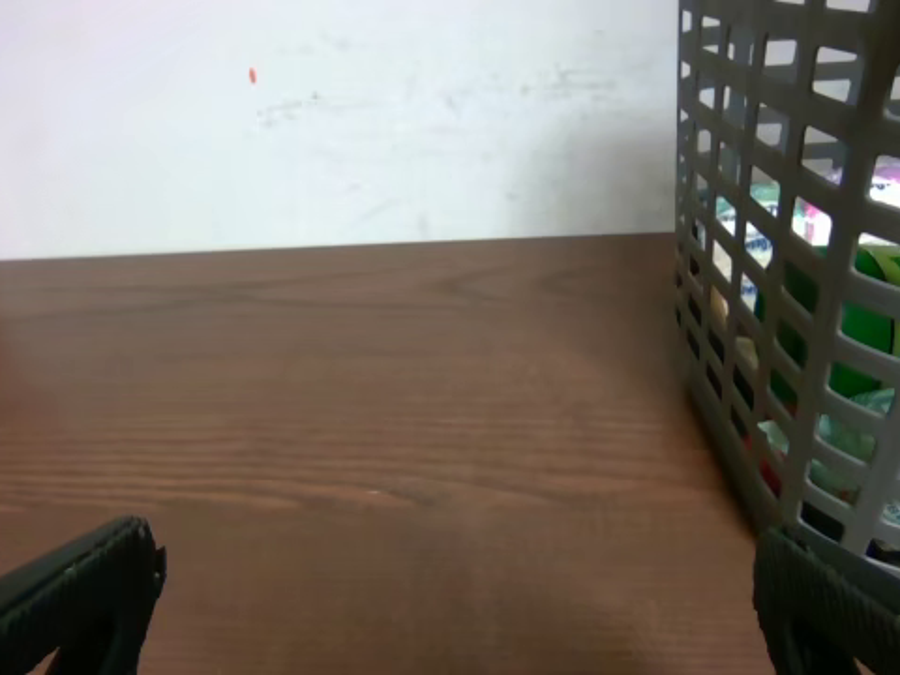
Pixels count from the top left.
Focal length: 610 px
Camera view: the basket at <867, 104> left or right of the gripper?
right
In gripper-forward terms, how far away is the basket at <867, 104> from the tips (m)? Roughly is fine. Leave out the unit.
0.10
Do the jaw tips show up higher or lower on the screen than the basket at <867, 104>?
lower
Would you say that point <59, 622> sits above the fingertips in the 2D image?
no
